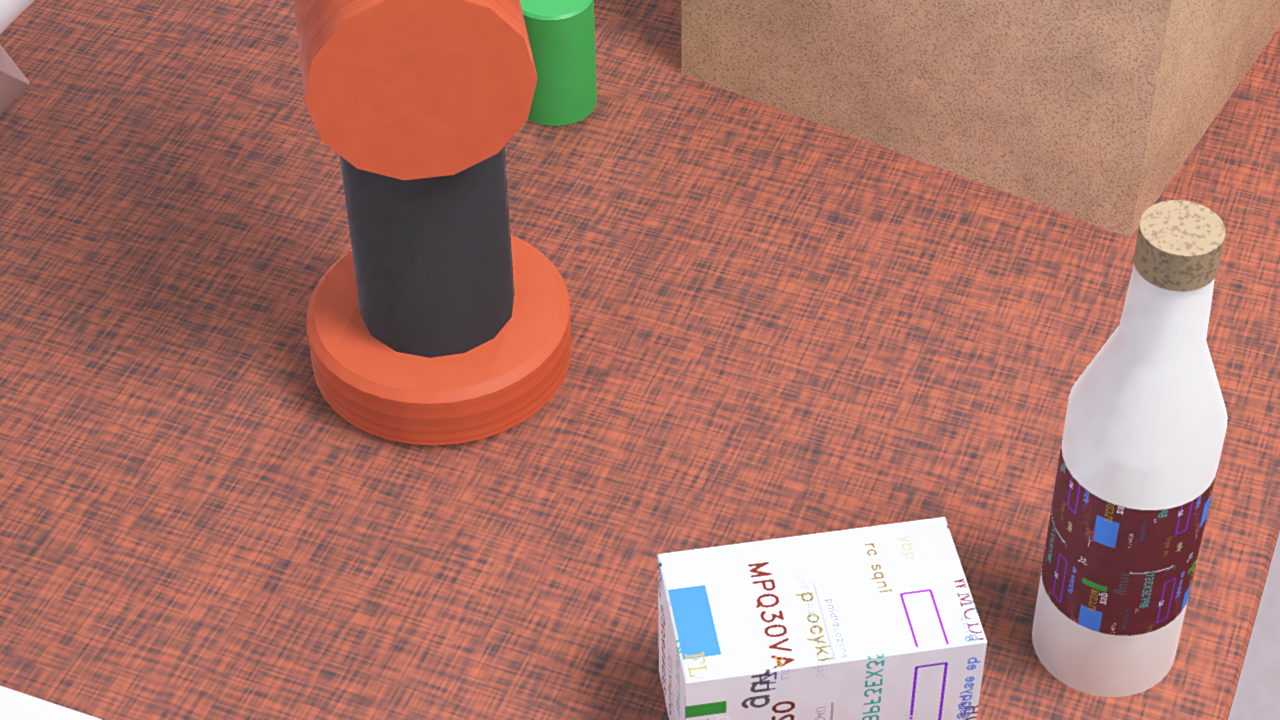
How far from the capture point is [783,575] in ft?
3.102

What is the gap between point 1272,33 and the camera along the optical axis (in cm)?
131.1

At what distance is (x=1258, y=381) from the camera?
1125 millimetres

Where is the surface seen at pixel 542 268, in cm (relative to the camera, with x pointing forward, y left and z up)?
(113.6, 4.6, 4.3)

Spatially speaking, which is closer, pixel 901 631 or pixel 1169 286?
pixel 1169 286

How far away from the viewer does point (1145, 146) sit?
115.7 cm

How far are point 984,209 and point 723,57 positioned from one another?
0.541 ft

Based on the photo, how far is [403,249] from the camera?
1050 mm

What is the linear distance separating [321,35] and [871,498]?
322 millimetres

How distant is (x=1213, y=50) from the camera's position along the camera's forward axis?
120.5cm

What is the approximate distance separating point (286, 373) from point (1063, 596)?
38.7 centimetres

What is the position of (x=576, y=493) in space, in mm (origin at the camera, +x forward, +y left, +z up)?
(1080, 28, -60)

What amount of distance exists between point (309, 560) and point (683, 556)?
0.191 m

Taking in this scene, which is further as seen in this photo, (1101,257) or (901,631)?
(1101,257)

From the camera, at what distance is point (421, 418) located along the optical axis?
108.5 centimetres

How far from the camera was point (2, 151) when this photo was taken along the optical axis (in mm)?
1258

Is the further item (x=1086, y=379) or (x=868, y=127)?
(x=868, y=127)

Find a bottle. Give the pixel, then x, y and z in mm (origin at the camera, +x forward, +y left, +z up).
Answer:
(1136, 470), at (901, -185, -41)
